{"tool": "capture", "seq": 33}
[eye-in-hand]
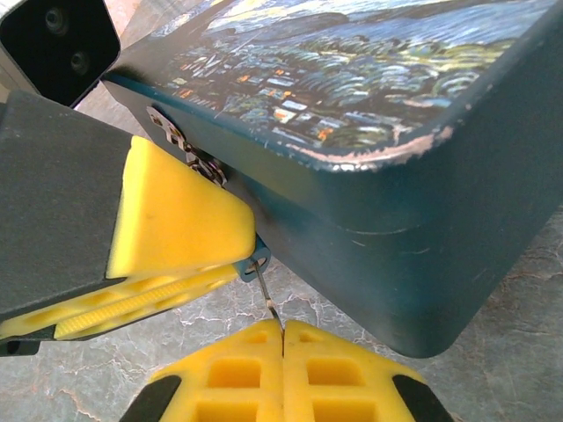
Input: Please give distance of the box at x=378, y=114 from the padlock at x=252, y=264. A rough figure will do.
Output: The Euclidean distance from the box at x=378, y=114 to the padlock at x=252, y=264 measures 7 cm.
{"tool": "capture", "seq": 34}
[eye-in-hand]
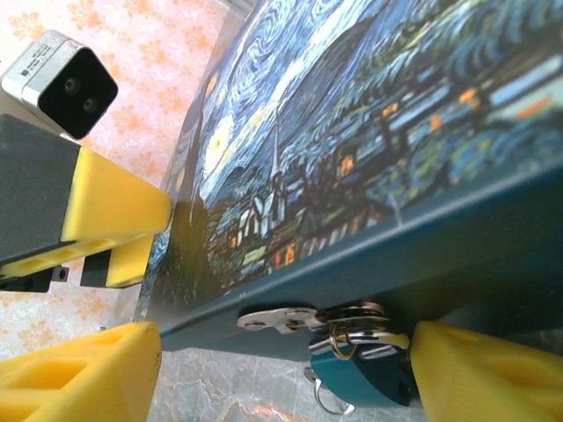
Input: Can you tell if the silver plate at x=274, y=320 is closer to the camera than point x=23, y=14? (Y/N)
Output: Y
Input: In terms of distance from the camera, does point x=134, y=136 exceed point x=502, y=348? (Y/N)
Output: Y
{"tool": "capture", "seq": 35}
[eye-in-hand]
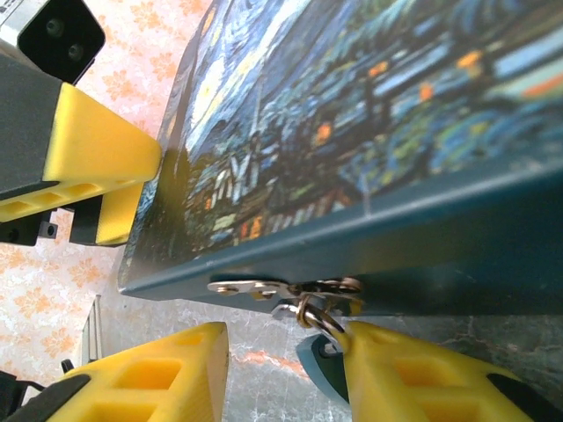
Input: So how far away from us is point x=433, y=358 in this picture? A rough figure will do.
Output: Point x=433, y=358 is at a depth of 7 cm.
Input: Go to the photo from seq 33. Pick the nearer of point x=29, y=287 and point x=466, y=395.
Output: Point x=29, y=287 and point x=466, y=395 differ in depth, and the closer of them is point x=29, y=287.
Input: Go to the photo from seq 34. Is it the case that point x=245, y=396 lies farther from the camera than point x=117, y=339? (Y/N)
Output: Y
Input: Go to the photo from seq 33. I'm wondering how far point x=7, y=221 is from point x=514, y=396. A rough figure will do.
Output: Straight-line distance, point x=514, y=396 to point x=7, y=221: 15 cm.
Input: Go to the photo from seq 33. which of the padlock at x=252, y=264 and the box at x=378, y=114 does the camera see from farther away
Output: Of the padlock at x=252, y=264 and the box at x=378, y=114, the camera is farther from the padlock.
